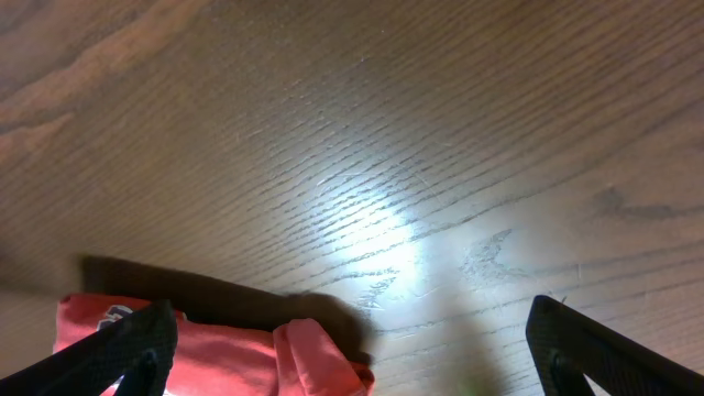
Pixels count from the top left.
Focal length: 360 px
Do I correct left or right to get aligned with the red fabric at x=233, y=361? Easy: left.
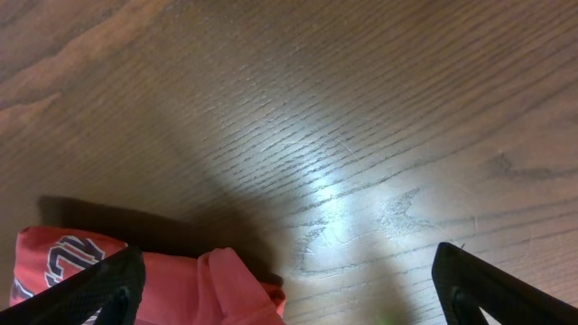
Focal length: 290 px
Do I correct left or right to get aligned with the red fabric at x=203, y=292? Easy: left.
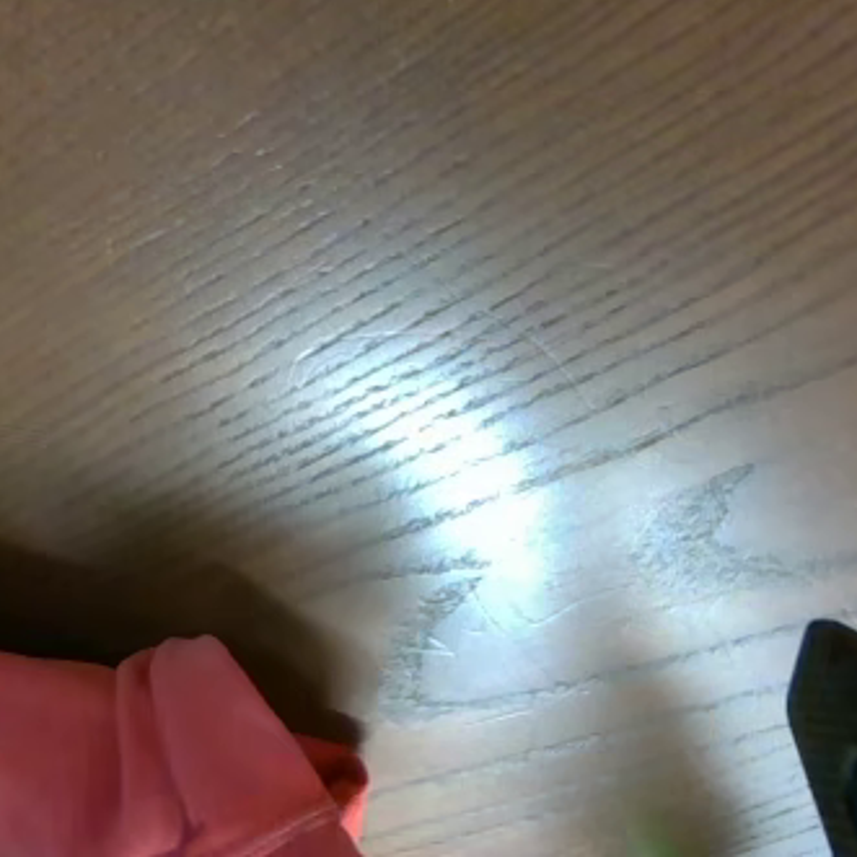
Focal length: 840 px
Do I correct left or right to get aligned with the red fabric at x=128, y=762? Easy: left.
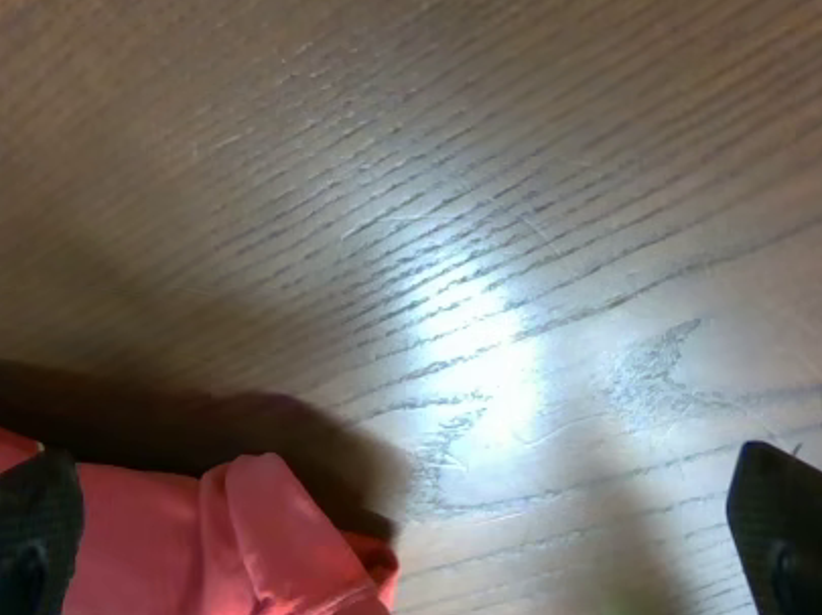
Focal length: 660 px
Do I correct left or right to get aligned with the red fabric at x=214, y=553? Easy: left.
